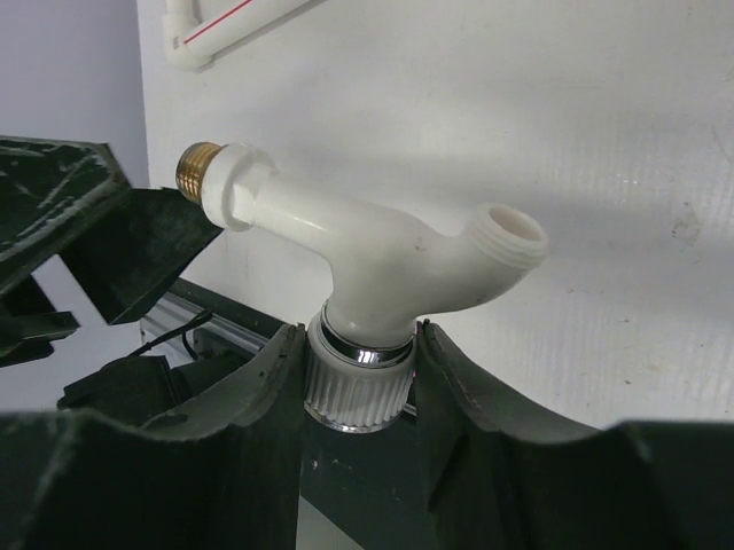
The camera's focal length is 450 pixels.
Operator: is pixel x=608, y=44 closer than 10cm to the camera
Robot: No
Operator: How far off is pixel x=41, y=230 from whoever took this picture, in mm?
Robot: Roughly 117mm from the viewpoint.
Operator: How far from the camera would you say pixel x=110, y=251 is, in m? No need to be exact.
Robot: I'd say 0.19m.
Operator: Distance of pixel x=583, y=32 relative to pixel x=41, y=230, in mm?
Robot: Roughly 220mm.
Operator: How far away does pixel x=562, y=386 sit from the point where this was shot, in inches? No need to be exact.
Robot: About 9in.
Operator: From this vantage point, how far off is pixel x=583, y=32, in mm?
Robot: Its depth is about 196mm.
